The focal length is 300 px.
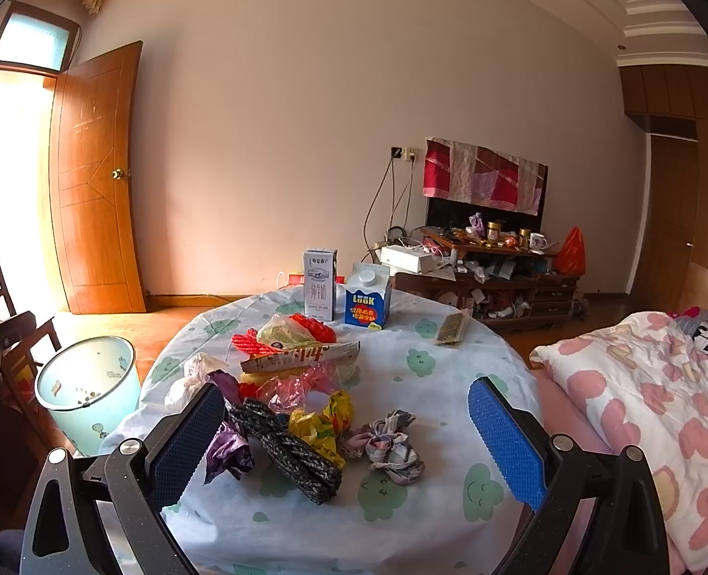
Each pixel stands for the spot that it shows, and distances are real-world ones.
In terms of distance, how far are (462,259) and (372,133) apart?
0.93 metres

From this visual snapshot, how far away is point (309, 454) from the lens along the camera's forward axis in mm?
221

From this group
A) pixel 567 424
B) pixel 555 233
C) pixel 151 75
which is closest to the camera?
pixel 567 424

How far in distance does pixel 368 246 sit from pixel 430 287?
0.56 m

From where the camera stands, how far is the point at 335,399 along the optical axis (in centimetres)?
32.4

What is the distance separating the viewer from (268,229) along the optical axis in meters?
1.81

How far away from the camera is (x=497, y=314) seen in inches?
69.32

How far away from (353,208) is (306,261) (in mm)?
1384

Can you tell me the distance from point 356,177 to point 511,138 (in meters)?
1.17

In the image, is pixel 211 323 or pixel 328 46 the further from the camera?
pixel 328 46

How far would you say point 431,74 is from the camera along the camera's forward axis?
154.8 centimetres

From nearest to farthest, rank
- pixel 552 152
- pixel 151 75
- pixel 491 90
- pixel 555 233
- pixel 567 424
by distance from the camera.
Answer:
1. pixel 567 424
2. pixel 151 75
3. pixel 491 90
4. pixel 552 152
5. pixel 555 233

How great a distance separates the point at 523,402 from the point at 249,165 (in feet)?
5.93

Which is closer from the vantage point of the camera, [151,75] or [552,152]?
[151,75]

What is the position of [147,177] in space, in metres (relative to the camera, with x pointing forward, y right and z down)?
(1.523, -1.331, -0.732)

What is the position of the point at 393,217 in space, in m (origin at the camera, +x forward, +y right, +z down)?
(1.890, 0.258, -0.453)

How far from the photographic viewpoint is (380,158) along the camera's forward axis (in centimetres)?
174.9

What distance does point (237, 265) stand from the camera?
6.116ft

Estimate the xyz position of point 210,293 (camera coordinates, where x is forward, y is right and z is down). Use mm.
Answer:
(1896, -982, 33)

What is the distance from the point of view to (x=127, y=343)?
42.8 cm

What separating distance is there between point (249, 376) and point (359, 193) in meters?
1.62

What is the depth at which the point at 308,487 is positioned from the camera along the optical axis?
198 mm

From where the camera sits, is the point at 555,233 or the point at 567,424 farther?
the point at 555,233
